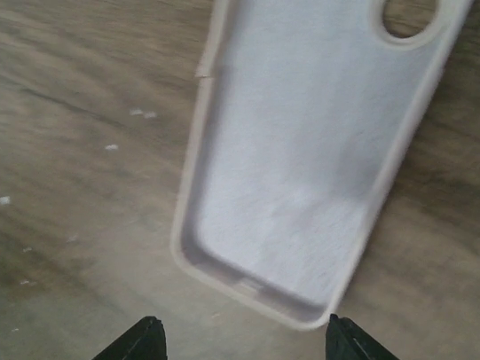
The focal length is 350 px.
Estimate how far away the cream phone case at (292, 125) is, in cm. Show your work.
True size ~ 8.5 cm
Edge pixels: (200, 86), (397, 170)
Size in pixels = sqrt((397 - 200)**2 + (170 - 86)**2) = 214 px
Depth = focal length * true size / size in pixels = 350 * 8.5 / 214 = 13.9 cm
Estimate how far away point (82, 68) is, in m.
0.172
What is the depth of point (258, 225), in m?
0.147
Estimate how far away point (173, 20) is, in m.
0.145
